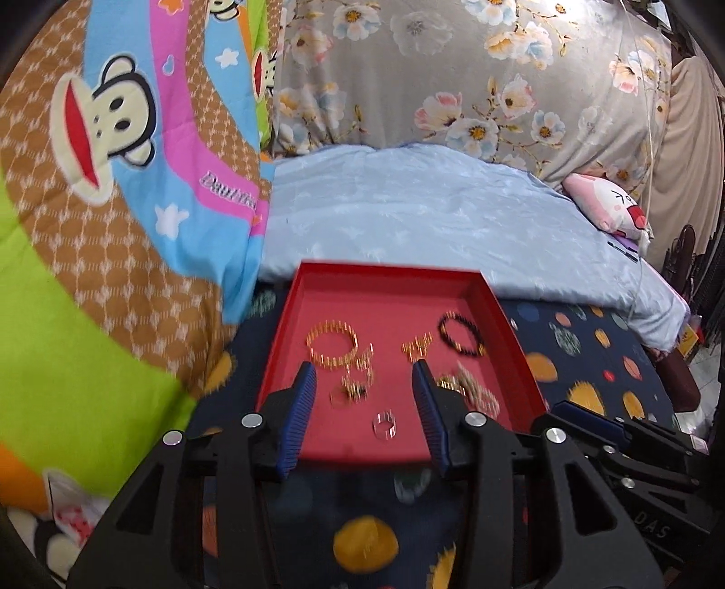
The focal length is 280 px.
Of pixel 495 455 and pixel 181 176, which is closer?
pixel 495 455

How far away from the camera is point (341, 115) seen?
89.6 cm

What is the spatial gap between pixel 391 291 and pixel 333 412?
184 millimetres

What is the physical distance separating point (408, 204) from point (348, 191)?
0.466 ft

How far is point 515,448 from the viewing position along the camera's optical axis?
65 mm

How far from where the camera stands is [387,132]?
0.950 meters

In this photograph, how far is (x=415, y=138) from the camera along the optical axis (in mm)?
962

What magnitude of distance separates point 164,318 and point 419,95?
1.042 meters

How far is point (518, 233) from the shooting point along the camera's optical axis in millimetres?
537

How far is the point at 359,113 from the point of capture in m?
0.893

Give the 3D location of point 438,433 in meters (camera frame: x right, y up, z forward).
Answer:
(0.024, -0.043, 0.077)

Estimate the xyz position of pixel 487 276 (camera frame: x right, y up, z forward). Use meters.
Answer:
(0.182, 0.027, 0.378)

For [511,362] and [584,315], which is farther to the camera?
[584,315]

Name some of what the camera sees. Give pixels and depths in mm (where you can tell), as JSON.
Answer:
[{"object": "black bead bracelet", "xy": [460, 335]}, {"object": "monkey-print quilt", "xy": [113, 227]}, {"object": "gold bangle", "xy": [333, 347]}, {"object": "gold chain", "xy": [417, 349]}, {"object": "light blue blanket", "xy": [431, 218], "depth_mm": 531}, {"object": "pink plush toy", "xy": [607, 209]}]

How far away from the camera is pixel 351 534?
15.1cm

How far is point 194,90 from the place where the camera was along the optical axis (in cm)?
35.6

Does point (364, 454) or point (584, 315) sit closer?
point (364, 454)

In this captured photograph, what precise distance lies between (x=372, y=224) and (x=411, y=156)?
63.4 centimetres
